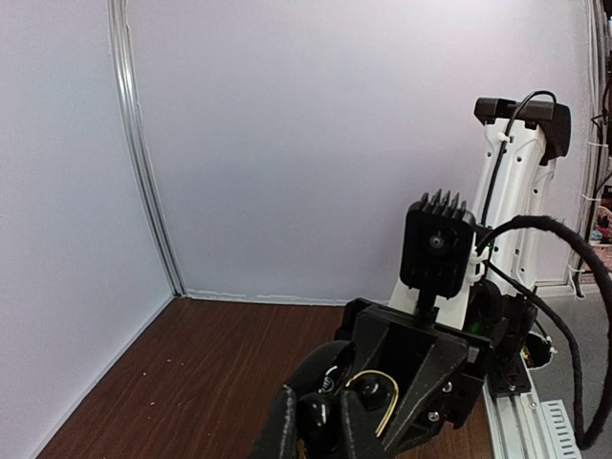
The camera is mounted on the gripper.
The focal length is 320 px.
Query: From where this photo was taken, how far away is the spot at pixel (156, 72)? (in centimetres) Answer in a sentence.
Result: The camera is separated from the spot at pixel (156, 72) by 61.9 cm.
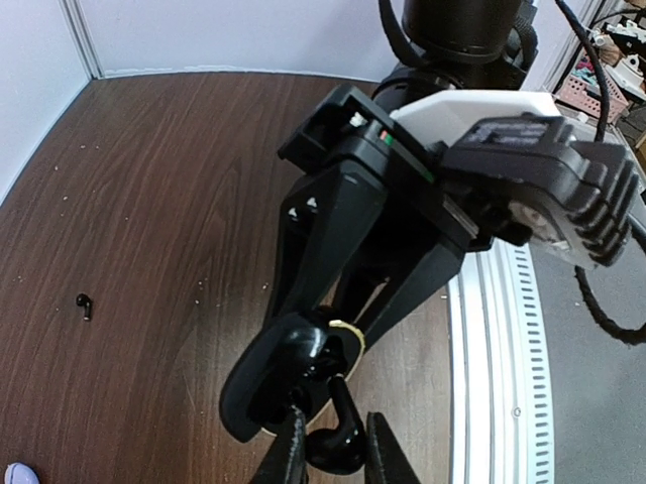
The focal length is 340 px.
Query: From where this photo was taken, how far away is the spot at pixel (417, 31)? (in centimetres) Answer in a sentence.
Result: The camera is separated from the spot at pixel (417, 31) by 13.6 cm.
